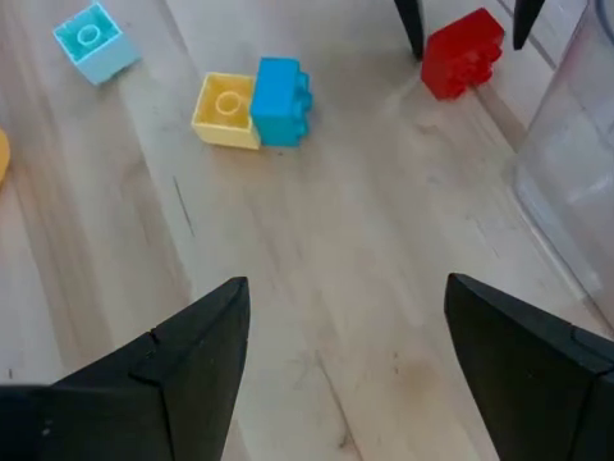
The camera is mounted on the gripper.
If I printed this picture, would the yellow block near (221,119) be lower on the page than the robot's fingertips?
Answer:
no
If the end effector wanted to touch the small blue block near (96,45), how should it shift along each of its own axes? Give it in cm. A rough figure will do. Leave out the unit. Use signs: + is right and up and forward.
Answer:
-14, +7, +16
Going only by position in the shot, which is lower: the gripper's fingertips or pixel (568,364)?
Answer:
pixel (568,364)
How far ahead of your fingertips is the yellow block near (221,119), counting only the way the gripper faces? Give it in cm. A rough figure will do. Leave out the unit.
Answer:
12
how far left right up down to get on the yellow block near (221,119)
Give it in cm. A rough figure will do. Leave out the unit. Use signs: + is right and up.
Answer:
-6, +3
